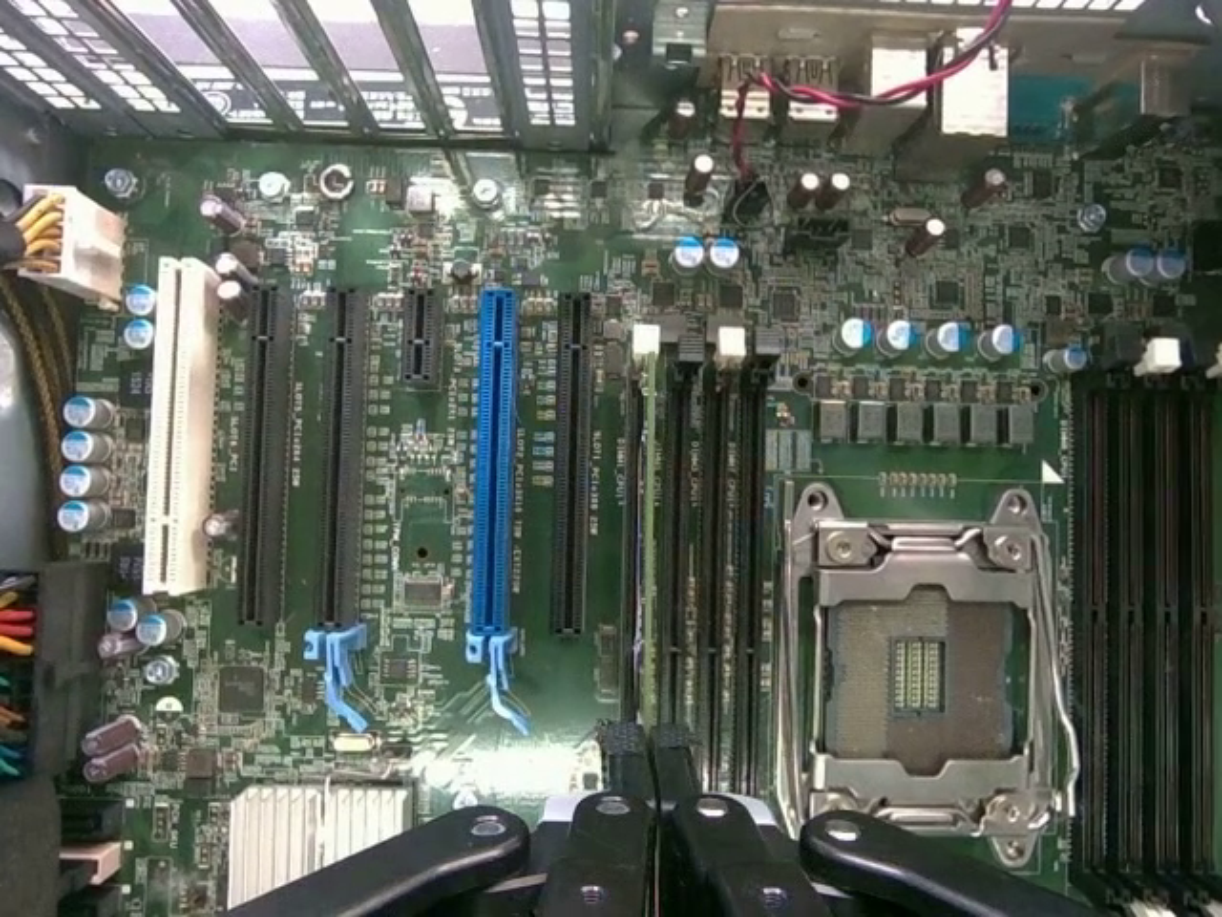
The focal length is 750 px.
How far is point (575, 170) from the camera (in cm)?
20.9
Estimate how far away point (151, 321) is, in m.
0.200
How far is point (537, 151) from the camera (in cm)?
20.9
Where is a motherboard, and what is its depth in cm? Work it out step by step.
Position in the image: (537, 449)
Opposite edges: (71, 528), (1173, 531)
Apparent size = √((1173 − 71)² + (531 − 528)²) = 1102 px
Real size ≈ 29.6 cm
Distance = focal length × real size / apparent size = 750 × 29.6 / 1102 = 20.1 cm
